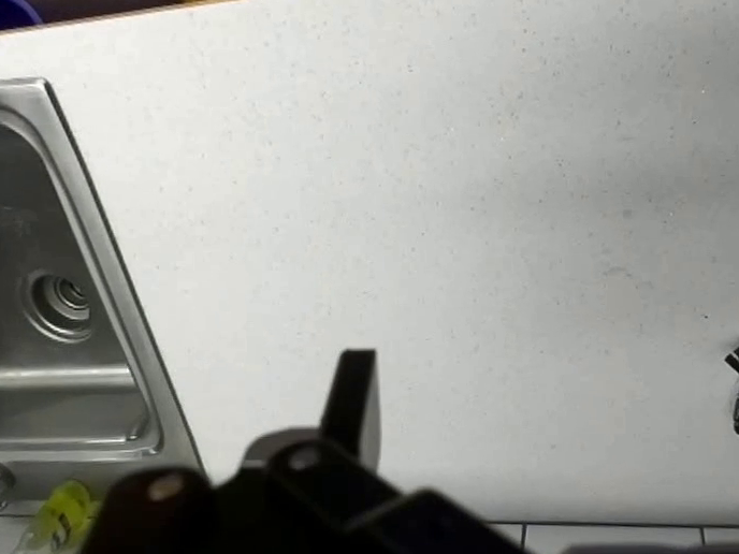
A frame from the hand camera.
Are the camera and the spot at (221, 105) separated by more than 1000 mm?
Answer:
no
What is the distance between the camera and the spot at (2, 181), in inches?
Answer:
41.6 in
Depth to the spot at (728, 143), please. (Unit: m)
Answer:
0.662 m
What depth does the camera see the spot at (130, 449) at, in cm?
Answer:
105.3 cm
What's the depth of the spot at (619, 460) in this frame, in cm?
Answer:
85.1 cm
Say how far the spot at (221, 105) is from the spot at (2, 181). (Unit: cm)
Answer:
43.2 cm
